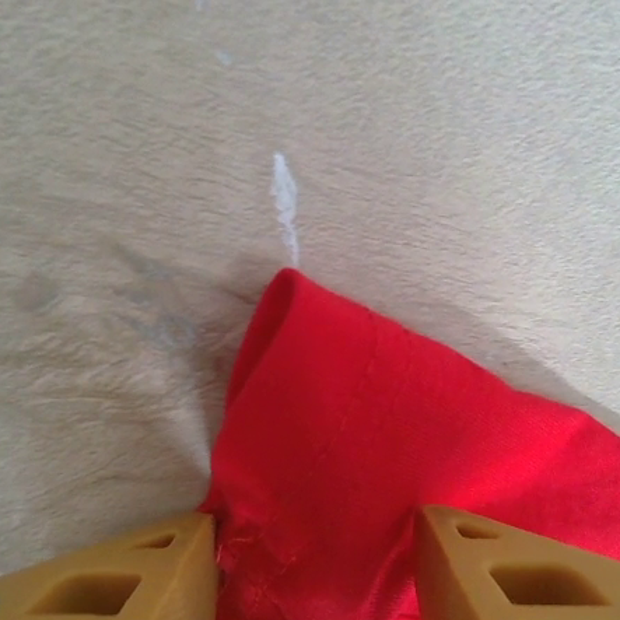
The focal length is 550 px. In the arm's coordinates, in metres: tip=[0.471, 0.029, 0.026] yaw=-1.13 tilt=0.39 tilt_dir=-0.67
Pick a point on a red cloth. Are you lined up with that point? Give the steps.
Red cloth: pixel (360, 423)
Where the gripper would land: (311, 531)
Offset right in the picture ≈ 0.008 m
Offset up in the picture ≈ 0.019 m
Picture right, in the arm's axes = (cos(yaw), sin(yaw)) = (cos(-1.13), sin(-1.13)) = (0.427, -0.904)
Picture up, in the arm's axes = (-sin(yaw), cos(yaw)) = (0.904, 0.427)
Move = offset right × picture right + offset up × picture up = 0.008 × (0.427, -0.904) + 0.019 × (0.904, 0.427) = (0.021, 0.001) m
Goal = tip + move = (0.471, 0.029) + (0.021, 0.001) = (0.492, 0.030) m
Length of the move = √(0.021² + 0.001²) = 0.021 m
Lined up (within 0.02 m)? 0.021 ≥ 0.02, so no
